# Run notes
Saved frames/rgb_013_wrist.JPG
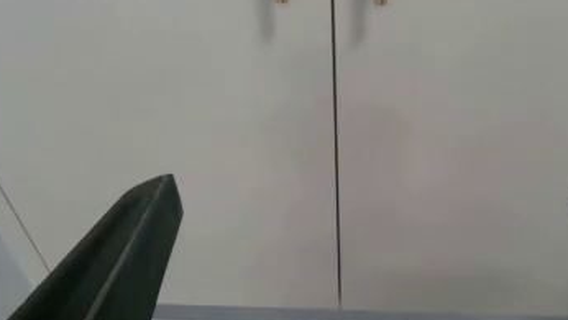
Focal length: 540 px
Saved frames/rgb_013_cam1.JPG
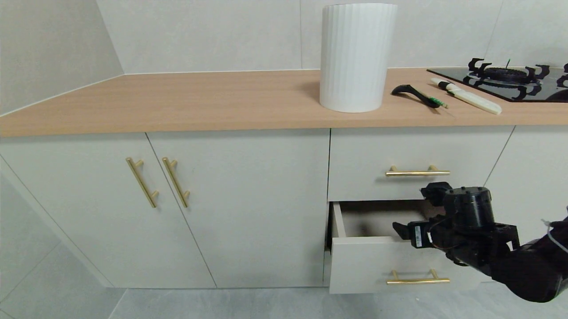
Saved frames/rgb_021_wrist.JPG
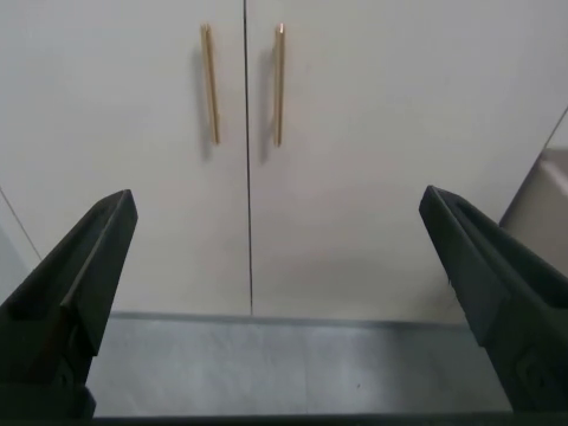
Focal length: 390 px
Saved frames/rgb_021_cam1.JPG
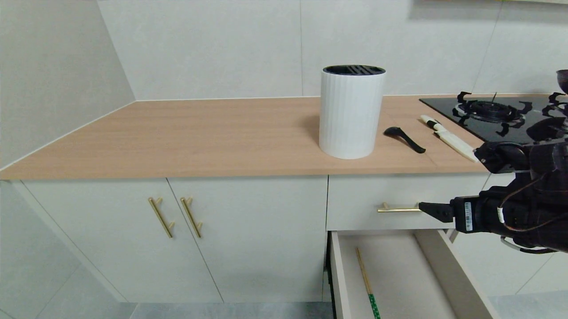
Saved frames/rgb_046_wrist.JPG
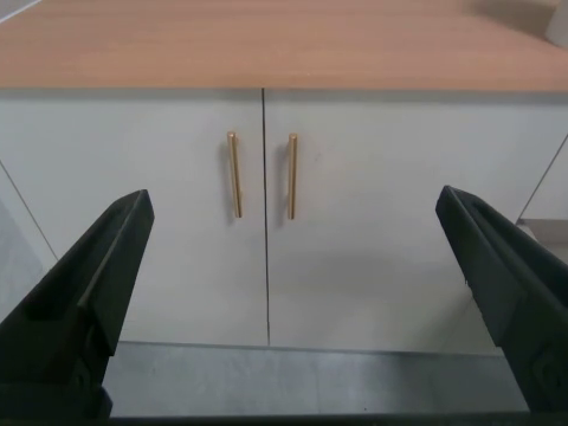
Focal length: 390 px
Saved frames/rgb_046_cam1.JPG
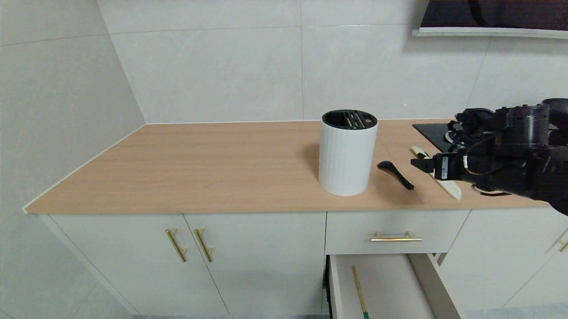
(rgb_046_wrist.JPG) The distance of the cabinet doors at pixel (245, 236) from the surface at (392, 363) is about 59.4cm.
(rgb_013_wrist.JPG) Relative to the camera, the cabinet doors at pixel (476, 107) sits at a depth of 51.2cm.
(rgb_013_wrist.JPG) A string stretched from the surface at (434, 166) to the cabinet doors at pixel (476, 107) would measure 8.1cm.
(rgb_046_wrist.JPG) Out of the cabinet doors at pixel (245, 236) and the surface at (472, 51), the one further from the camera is the cabinet doors at pixel (245, 236).
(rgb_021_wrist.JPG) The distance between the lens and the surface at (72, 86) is 46.1cm.
